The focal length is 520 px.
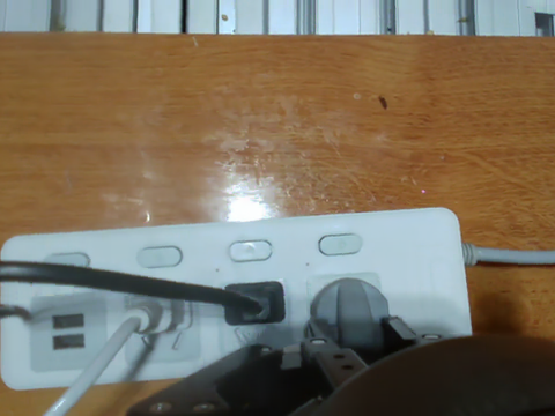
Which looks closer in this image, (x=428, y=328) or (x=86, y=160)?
(x=428, y=328)

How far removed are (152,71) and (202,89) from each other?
1.17 inches

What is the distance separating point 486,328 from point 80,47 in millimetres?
263

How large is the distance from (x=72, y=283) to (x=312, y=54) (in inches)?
7.98

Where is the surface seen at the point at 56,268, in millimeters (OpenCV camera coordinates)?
(-56, 15, 132)

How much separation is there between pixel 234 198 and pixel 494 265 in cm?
14.1

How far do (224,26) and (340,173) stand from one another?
10.6 centimetres

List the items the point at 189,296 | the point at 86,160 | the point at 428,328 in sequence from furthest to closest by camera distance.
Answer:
the point at 86,160 > the point at 428,328 > the point at 189,296

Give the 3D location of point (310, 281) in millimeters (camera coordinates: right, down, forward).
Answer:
(15, 34, 241)

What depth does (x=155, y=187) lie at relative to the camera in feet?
0.91

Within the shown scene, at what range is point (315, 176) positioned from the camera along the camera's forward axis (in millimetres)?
281

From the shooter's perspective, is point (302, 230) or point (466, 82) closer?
point (302, 230)

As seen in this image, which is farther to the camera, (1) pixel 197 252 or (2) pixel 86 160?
(2) pixel 86 160

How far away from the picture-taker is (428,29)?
0.979 ft

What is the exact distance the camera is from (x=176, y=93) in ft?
0.93

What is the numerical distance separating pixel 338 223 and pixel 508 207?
0.10 metres

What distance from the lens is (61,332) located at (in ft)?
0.78

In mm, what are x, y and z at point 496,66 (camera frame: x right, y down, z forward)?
(121, -78, 294)

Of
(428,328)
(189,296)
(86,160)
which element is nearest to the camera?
(189,296)

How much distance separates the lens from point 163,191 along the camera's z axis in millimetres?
277

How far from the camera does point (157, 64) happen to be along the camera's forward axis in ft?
0.94

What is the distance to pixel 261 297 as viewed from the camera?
9.22 inches

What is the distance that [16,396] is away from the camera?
260mm
